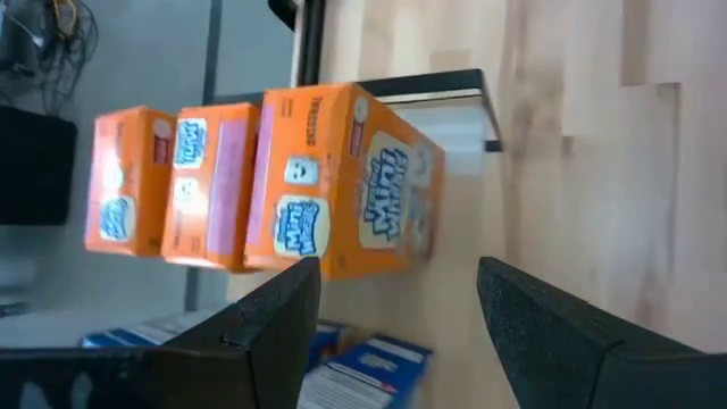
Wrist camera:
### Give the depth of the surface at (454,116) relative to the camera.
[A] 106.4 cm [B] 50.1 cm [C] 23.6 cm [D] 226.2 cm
C

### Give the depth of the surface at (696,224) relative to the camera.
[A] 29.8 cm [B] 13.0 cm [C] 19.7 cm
A

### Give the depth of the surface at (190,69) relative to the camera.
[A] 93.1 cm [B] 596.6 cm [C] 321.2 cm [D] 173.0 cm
D

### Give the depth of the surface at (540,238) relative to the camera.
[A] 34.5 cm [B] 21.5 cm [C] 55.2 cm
A

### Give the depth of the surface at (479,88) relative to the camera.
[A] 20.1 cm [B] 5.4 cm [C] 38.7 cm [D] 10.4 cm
A

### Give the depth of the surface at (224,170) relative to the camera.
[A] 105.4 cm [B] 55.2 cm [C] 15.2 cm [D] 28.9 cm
C

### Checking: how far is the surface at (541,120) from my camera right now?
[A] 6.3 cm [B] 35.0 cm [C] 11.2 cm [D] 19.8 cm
B

